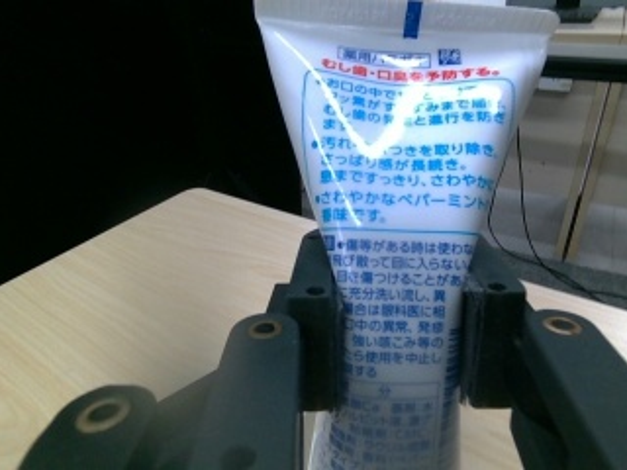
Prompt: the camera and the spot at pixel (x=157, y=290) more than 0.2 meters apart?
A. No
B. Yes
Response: B.

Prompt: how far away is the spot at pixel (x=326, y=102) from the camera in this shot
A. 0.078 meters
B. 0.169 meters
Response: A.

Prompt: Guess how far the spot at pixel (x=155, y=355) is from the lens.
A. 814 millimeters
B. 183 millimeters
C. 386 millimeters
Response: C.

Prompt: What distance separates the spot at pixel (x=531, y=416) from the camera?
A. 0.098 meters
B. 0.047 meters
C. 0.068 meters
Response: C.

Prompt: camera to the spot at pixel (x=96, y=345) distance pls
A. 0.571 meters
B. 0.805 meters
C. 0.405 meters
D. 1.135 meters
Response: C.

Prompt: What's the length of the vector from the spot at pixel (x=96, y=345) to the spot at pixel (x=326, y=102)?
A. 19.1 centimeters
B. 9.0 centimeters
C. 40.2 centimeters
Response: C.

